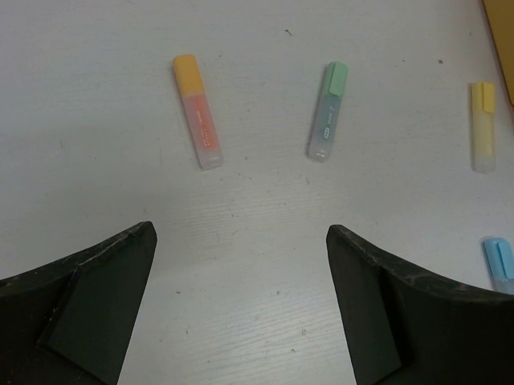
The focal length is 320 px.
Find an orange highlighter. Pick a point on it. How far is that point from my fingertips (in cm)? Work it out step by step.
Where the fingertips would meet: pixel (239, 231), depth: about 14.9 cm
Orange highlighter: pixel (197, 112), depth: about 30.8 cm
Forward = object depth - fingertip depth = 30.8 - 14.9 = 15.9 cm
Right of the fingertips: about -4.6 cm
Down from the fingertips: about -9.8 cm
Straight-line distance = sqrt(forward^2 + right^2 + down^2) = sqrt(15.9^2 + (-4.6)^2 + (-9.8)^2) = 19.2 cm
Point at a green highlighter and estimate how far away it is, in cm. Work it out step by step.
Pixel: (328, 112)
Opposite edges: (316, 109), (338, 113)
Size in pixels = sqrt((338 - 316)^2 + (113 - 109)^2) = 22 px
Physical size: about 2.4 cm
Distance from the camera = focal length * physical size / size in pixels = 320 * 2.4 / 22 = 34.9 cm
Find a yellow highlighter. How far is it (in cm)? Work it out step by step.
Pixel: (483, 128)
Opposite edges: (482, 82), (482, 172)
Size in pixels = 172 - 82 = 90 px
Physical size: about 11.4 cm
Distance from the camera = focal length * physical size / size in pixels = 320 * 11.4 / 90 = 40.5 cm
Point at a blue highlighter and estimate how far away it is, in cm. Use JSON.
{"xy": [499, 263], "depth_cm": 34.8}
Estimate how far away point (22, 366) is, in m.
0.069
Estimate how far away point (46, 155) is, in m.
0.286
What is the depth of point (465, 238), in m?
0.360
